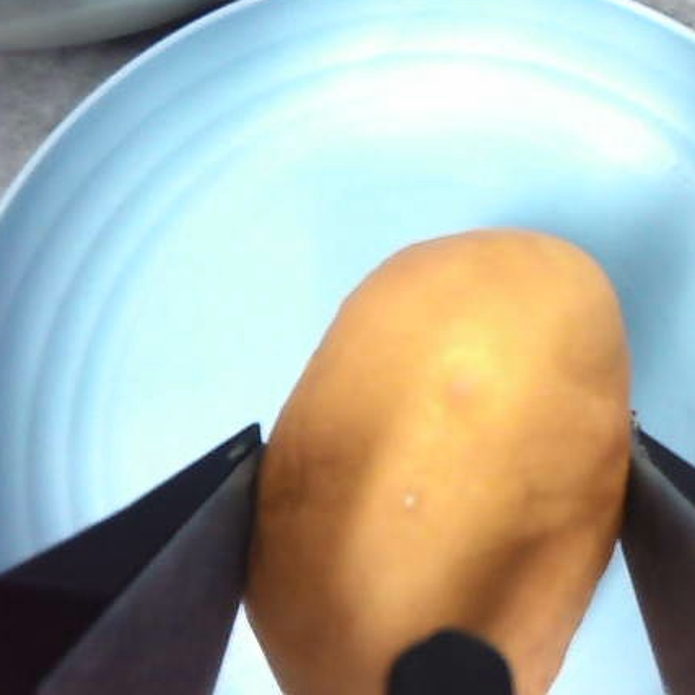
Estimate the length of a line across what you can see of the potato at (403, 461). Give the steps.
Physical span ≈ 5.7 cm
Opposite edges: (261, 461), (629, 461)
Apparent span = 629 - 261 = 368 px
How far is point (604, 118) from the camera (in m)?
0.169
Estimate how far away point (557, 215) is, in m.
0.170
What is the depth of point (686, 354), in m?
0.163
